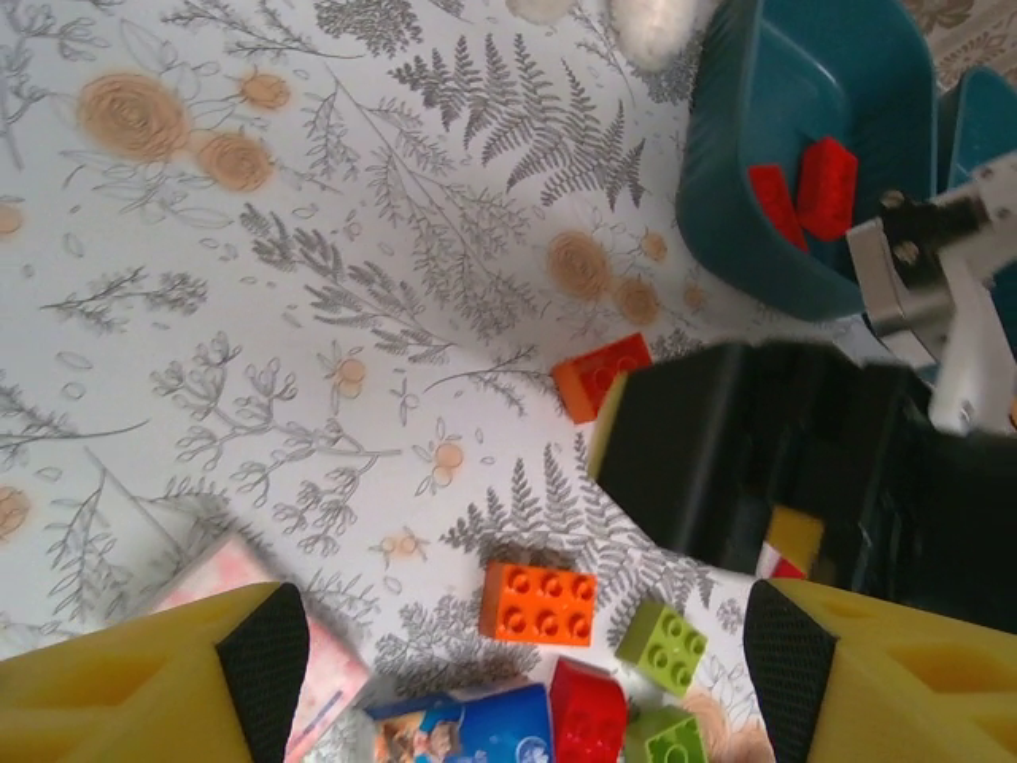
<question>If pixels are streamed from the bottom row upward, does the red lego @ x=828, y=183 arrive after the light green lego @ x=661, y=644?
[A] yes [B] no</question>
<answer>A</answer>
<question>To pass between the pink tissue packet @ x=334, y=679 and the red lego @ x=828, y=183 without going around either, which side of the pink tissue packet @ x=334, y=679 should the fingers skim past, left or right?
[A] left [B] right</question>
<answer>B</answer>
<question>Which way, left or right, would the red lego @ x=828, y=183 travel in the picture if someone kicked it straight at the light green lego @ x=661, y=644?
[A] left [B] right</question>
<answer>A</answer>
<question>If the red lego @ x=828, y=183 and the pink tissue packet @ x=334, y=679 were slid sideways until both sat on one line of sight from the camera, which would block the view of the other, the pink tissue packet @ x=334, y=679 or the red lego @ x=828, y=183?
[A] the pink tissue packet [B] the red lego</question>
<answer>A</answer>
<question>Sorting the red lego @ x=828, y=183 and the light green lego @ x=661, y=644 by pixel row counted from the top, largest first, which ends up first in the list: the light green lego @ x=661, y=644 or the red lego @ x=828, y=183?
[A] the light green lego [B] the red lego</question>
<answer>A</answer>
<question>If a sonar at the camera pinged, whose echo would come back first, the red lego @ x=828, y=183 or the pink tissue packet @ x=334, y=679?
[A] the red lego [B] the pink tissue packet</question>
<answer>B</answer>
